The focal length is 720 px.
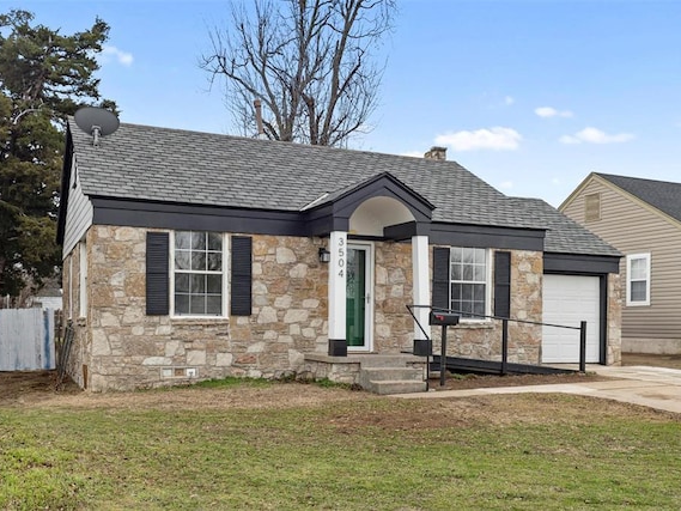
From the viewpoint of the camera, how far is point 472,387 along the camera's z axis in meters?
11.5

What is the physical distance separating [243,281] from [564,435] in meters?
6.03

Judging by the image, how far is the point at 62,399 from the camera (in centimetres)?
1042

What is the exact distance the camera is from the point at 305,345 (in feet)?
40.5

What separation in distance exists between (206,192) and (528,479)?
7944mm

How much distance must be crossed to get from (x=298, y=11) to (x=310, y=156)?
1499cm

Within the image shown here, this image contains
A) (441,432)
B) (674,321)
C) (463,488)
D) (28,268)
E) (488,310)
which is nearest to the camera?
(463,488)

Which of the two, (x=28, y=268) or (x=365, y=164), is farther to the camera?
(x=28, y=268)

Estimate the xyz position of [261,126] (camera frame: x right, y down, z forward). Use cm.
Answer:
(-236, -385, 2136)

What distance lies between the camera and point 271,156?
1436cm

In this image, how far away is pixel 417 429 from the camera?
7806 mm

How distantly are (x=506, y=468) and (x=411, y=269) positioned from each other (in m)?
7.39

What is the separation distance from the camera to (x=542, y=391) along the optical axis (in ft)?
35.3

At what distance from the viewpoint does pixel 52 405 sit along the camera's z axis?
9774 mm

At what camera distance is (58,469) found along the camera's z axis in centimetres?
568

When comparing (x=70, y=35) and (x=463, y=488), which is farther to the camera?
(x=70, y=35)

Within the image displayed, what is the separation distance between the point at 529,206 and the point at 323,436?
11.3 metres

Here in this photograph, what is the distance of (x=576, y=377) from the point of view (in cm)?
1288

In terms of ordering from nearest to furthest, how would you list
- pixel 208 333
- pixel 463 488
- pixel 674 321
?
pixel 463 488 → pixel 208 333 → pixel 674 321

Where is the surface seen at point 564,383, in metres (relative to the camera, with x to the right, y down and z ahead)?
(3.75, 2.14, 12.03)

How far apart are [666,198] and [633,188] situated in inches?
38.5

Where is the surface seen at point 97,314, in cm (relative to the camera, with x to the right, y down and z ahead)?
(-372, 90, 1095)

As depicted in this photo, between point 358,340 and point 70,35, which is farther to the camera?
point 70,35
